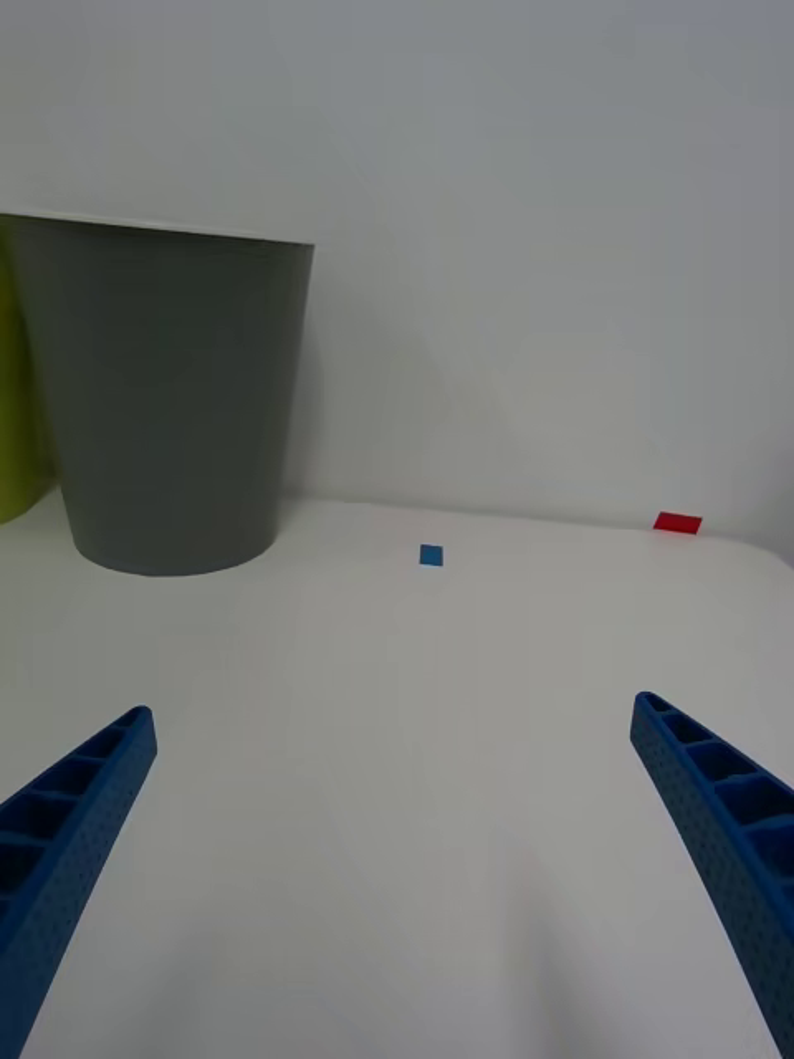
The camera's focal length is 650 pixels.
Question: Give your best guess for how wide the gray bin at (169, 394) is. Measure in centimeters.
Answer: About 16.8 cm

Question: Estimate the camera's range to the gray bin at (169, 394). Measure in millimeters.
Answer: About 420 mm

